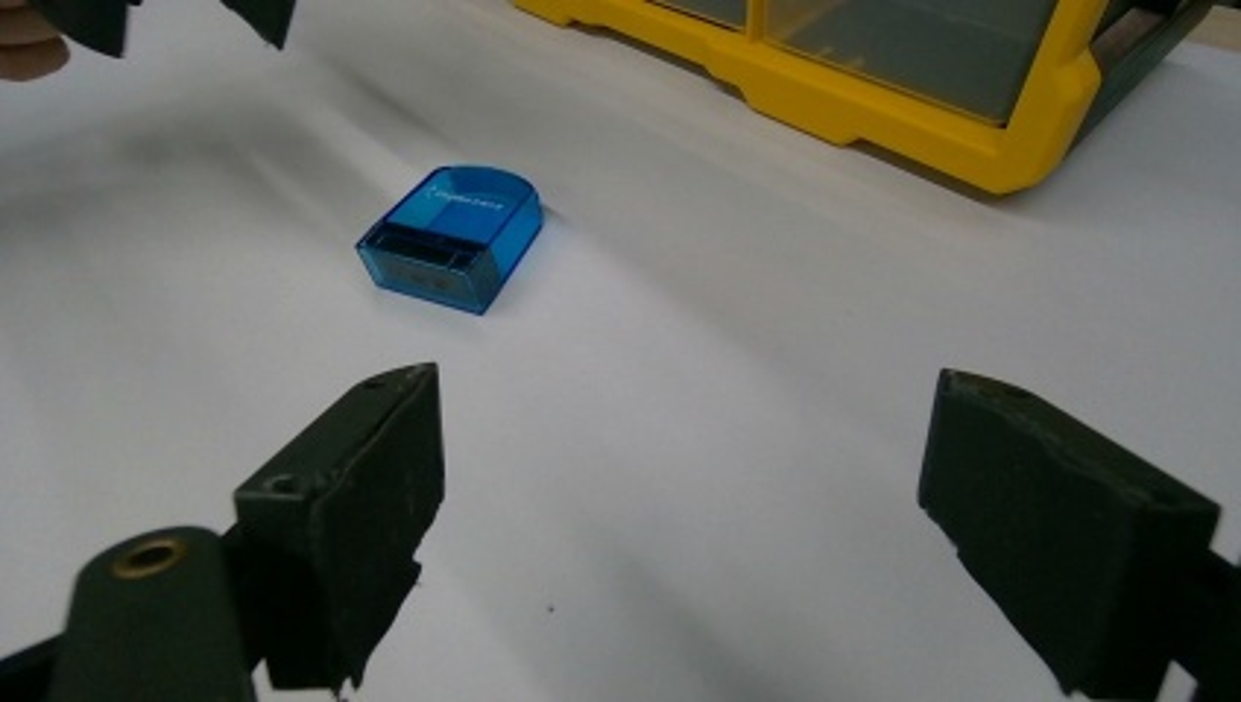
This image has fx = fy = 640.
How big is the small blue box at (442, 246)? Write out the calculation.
Real size ≈ 5.9 cm
Edge pixels: (411, 293), (493, 171)
Size in pixels = √((493 − 411)² + (293 − 171)²) = 147 px
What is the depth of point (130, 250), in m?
0.284
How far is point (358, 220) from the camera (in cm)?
27.8
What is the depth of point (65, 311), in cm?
26.3
